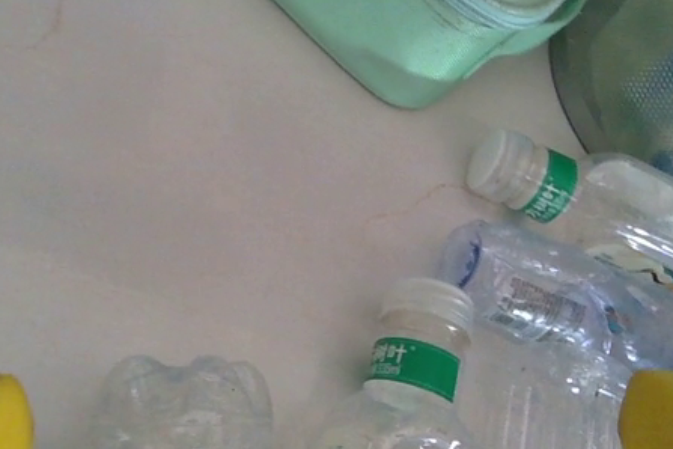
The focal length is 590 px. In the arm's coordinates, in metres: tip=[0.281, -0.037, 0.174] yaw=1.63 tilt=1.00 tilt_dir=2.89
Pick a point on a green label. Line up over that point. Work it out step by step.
Green label: at (414, 363)
Where the gripper would land: (170, 446)
Offset right in the image ≈ 0.094 m
Offset up in the image ≈ 0.031 m
Image right, in the arm's axes = (cos(yaw), sin(yaw)) = (cos(1.63), sin(1.63)) = (-0.059, 0.998)
Image up, in the arm's axes = (-sin(yaw), cos(yaw)) = (-0.998, -0.059)
Move = offset right · image right + offset up · image up = 0.094 · (-0.059, 0.998) + 0.031 · (-0.998, -0.059) = (-0.036, 0.092) m
New position = tip + move = (0.281, -0.037) + (-0.036, 0.092) = (0.245, 0.055) m
Length of the move = √((-0.036)² + 0.092²) = 0.099 m
Lined up before the move (within 0.02 m)? 0.099 ≥ 0.02, so no
